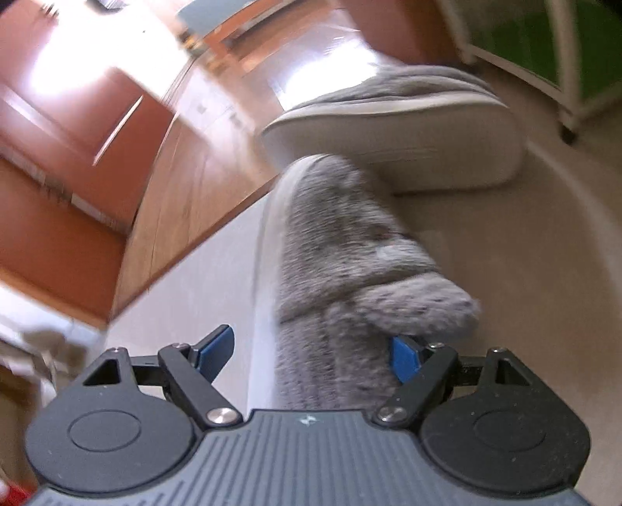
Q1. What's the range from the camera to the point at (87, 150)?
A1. Somewhere near 0.565 m.

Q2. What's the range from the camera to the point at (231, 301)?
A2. Somewhere near 0.304 m.

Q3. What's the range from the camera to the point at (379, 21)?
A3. Somewhere near 0.354 m.

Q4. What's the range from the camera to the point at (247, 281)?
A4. Somewhere near 0.304 m.

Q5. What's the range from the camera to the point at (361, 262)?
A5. Somewhere near 0.139 m.

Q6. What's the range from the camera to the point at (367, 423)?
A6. Somewhere near 0.056 m.

